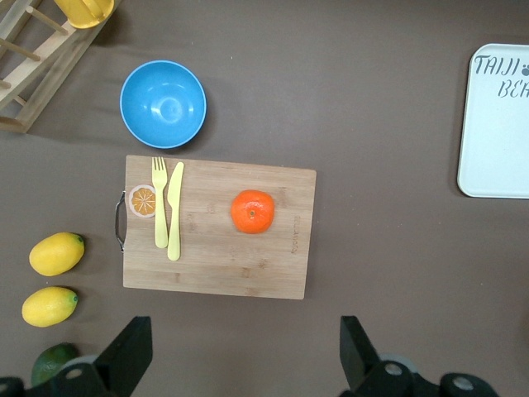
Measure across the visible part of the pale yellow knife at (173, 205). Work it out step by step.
Real size ≈ 16.6 cm
Edges: (171, 260), (176, 165)
Apparent size = √((176 − 171)² + (260 − 165)²) = 95 px
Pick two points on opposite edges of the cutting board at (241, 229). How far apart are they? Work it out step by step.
Real size ≈ 32.3 cm
Edges: (127, 220), (310, 235)
Apparent size = √((310 − 127)² + (235 − 220)²) = 184 px
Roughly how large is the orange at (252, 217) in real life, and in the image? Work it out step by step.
Real size ≈ 6.9 cm
Edges: (252, 190), (252, 233)
Apparent size = 233 − 190 = 43 px
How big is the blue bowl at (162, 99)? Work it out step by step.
Real size ≈ 13.5 cm
Edges: (163, 60), (163, 148)
Apparent size = 148 − 60 = 88 px
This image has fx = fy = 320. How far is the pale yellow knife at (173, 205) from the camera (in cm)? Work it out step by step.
Distance = focal length × real size / apparent size = 320 × 16.6 / 95 = 55.9 cm
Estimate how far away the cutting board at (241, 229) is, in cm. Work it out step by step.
Distance = focal length × real size / apparent size = 320 × 32.3 / 184 = 56.2 cm
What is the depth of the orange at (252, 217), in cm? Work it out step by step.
Distance = focal length × real size / apparent size = 320 × 6.9 / 43 = 51.3 cm
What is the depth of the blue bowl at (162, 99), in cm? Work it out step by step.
Distance = focal length × real size / apparent size = 320 × 13.5 / 88 = 49.1 cm
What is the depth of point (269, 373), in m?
0.614
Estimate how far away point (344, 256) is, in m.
0.593
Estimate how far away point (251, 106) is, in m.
0.558
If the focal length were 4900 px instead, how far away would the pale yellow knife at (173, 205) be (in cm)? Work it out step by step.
Distance = focal length × real size / apparent size = 4900 × 16.6 / 95 = 856.2 cm
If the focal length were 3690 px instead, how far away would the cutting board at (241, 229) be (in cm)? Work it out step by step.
Distance = focal length × real size / apparent size = 3690 × 32.3 / 184 = 647.8 cm
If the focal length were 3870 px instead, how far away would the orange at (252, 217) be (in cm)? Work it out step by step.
Distance = focal length × real size / apparent size = 3870 × 6.9 / 43 = 621.0 cm
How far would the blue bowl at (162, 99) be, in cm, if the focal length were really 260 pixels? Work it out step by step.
Distance = focal length × real size / apparent size = 260 × 13.5 / 88 = 39.9 cm
